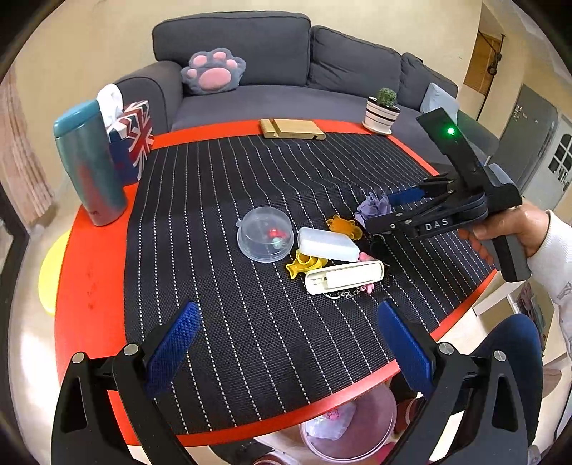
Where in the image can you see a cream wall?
(89, 43)

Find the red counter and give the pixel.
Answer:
[89,271]

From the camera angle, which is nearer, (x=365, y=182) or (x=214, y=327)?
(x=214, y=327)

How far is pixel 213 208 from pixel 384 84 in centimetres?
137.9

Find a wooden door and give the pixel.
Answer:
(482,64)

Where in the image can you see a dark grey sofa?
(271, 68)

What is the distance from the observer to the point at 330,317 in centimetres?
18.8

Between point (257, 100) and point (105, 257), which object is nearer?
point (105, 257)

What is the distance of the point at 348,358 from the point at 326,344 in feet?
0.08

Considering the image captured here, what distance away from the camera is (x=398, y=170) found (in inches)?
15.37

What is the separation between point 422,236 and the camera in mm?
169

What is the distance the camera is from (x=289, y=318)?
0.604ft

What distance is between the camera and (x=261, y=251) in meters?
0.21

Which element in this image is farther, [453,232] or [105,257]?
[453,232]

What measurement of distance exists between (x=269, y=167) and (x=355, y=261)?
8.18 inches

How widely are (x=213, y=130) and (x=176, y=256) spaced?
1.049ft

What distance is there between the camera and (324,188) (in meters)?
0.29

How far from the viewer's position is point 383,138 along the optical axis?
0.50m

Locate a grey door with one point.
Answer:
[536,142]

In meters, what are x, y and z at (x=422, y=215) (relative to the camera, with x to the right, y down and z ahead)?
(0.119, -0.024, 0.169)

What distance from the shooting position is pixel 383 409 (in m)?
0.36

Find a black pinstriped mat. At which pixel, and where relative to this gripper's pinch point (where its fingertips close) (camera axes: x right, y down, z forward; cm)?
(250, 171), offset (-5.7, -13.9, 18.2)

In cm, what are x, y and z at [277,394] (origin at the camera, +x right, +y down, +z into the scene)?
(-0.8, 11.7, 14.0)
